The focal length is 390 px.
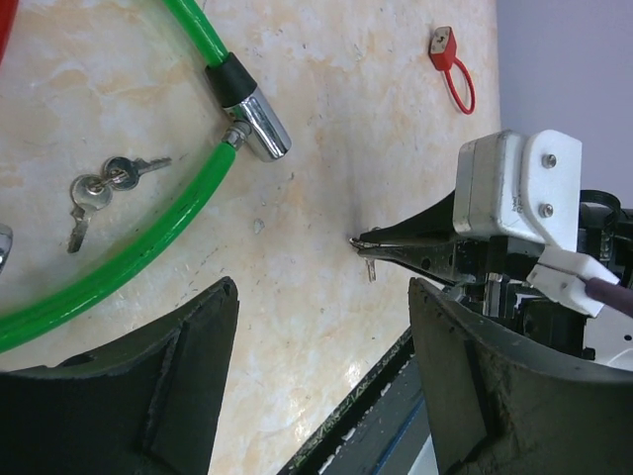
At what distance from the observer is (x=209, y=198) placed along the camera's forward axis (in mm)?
190

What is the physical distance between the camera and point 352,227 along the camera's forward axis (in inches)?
12.36

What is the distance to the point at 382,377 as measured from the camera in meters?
0.37

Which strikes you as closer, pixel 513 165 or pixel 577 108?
pixel 513 165

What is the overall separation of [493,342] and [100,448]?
79 millimetres

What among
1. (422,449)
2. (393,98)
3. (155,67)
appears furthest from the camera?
(422,449)

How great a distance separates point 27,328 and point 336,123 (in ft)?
0.74

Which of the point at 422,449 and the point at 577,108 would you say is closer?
the point at 422,449

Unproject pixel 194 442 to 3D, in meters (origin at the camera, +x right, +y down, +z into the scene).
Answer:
(-0.034, 0.054, 0.101)

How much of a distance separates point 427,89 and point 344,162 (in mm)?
184

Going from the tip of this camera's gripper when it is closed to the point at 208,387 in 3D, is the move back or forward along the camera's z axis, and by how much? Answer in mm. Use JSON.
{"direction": "back", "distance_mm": 37}

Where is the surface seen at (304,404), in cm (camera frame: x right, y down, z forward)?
(-1.3, 11.9, 27.6)

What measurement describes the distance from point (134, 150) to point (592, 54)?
71.2 cm

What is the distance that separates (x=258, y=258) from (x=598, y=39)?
66.9 cm

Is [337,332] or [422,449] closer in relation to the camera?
[337,332]

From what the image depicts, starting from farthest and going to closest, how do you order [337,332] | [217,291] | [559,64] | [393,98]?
[559,64] > [393,98] > [337,332] > [217,291]

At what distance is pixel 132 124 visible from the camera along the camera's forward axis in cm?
17.0

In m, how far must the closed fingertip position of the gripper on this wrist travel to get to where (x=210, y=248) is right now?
0.08

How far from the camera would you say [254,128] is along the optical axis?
20.5 cm

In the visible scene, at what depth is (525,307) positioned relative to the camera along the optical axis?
0.20 meters

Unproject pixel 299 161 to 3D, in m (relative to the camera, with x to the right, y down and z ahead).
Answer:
(-0.015, -0.051, 0.259)

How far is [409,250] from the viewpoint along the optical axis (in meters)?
0.26

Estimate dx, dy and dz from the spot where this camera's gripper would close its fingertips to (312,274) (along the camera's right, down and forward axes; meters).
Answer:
(-0.008, 0.007, 0.126)

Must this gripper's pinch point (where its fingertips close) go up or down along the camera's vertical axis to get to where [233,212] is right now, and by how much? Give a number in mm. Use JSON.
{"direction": "up", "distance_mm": 34}

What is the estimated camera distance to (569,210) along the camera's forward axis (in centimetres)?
14.9

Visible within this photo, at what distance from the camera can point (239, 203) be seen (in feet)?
0.72

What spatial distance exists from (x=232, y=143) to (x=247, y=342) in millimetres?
116
